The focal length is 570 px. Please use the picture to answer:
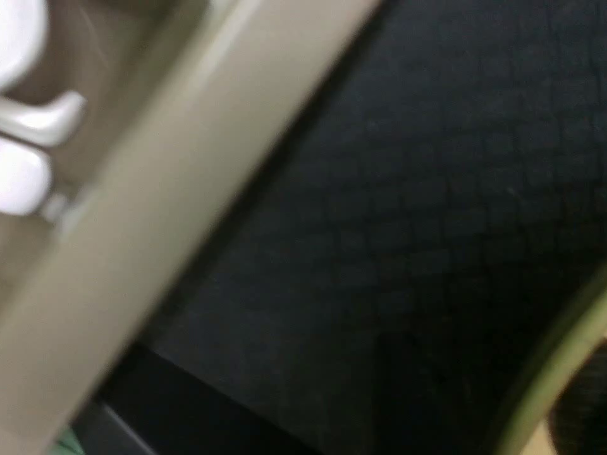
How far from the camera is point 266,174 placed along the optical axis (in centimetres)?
16.0

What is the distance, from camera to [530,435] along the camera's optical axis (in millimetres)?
113

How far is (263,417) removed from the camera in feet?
0.552

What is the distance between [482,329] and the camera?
0.567 ft

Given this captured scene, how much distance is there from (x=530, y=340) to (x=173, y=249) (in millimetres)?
140

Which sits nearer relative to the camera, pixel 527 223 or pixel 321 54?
pixel 321 54

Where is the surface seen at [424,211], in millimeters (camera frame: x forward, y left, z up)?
(168, -35, 5)

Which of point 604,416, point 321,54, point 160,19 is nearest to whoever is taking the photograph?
point 321,54

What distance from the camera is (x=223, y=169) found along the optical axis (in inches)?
2.57

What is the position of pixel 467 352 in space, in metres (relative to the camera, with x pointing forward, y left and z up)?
(0.174, -0.049, -0.038)

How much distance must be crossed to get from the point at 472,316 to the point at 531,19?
0.085m

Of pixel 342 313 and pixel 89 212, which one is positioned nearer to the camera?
pixel 89 212

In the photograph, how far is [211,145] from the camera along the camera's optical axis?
0.213ft

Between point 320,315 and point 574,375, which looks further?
point 320,315

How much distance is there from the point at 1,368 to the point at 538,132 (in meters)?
0.151

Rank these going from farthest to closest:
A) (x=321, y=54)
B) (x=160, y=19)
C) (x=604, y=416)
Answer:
(x=160, y=19) > (x=604, y=416) > (x=321, y=54)

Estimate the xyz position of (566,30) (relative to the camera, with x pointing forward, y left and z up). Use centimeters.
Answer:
(16.2, -7.2, 5.4)

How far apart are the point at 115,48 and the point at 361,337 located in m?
0.107

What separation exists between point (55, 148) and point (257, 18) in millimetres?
107

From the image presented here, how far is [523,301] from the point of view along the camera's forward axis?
0.566ft

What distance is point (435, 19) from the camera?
15.9 centimetres

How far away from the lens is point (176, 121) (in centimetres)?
6.4
